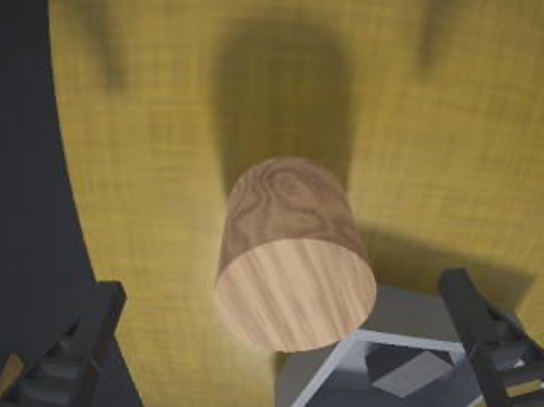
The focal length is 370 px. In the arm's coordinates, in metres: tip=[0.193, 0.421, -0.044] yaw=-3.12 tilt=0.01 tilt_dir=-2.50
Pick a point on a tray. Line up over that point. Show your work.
Tray: pixel (353, 389)
Going straight down, the gripper lands at: (277, 198)
Offset right in the picture ≈ 0.050 m
Offset up in the picture ≈ -0.161 m
Picture right, in the arm's axes = (cos(yaw), sin(yaw)) = (cos(-3.12), sin(-3.12)) = (-1.000, -0.022)
Picture up, in the arm's axes = (-sin(yaw), cos(yaw)) = (0.022, -1.000)
Move = offset right × picture right + offset up × picture up = 0.050 × (-1.000, -0.022) + (-0.161) × (0.022, -1.000) = (-0.054, 0.160) m
Goal = tip + move = (0.193, 0.421) + (-0.054, 0.160) = (0.139, 0.581) m
Distance to move = √((-0.054)² + 0.160²) = 0.169 m
Lined up before moving (within 0.02 m)? 0.169 ≥ 0.02, so no
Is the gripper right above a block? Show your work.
Block: pixel (405, 367)
Going straight down, the gripper lands at: (277, 198)
Offset right in the picture ≈ 0.072 m
Offset up in the picture ≈ -0.103 m
Picture right, in the arm's axes = (cos(yaw), sin(yaw)) = (cos(-3.12), sin(-3.12)) = (-1.000, -0.022)
Picture up, in the arm's axes = (-sin(yaw), cos(yaw)) = (0.022, -1.000)
Move = offset right × picture right + offset up × picture up = 0.072 × (-1.000, -0.022) + (-0.103) × (0.022, -1.000) = (-0.074, 0.101) m
Goal = tip + move = (0.193, 0.421) + (-0.074, 0.101) = (0.119, 0.522) m
Distance to move = √((-0.074)² + 0.101²) = 0.125 m
Lined up (within 0.02 m)? 0.125 ≥ 0.02, so no
